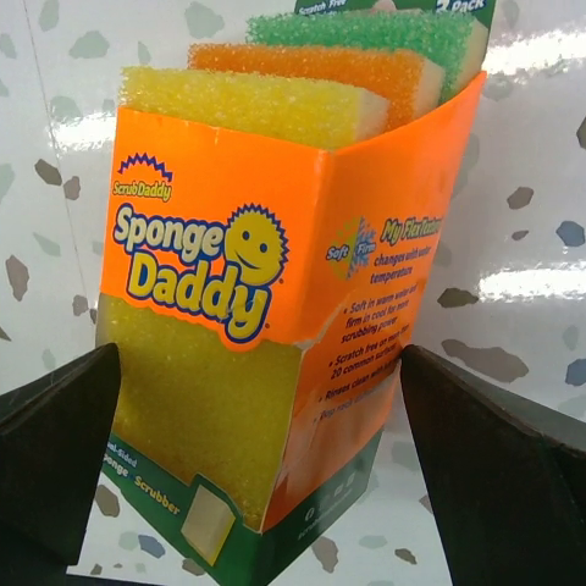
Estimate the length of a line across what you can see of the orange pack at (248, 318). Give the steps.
Real size ≈ 9.2 cm
Opposite edges: (101, 304), (411, 334)
Size in pixels = √((411 - 101)² + (334 - 304)²) = 311 px
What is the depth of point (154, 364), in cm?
13.0
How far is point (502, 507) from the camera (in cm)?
8.7
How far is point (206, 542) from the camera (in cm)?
12.5
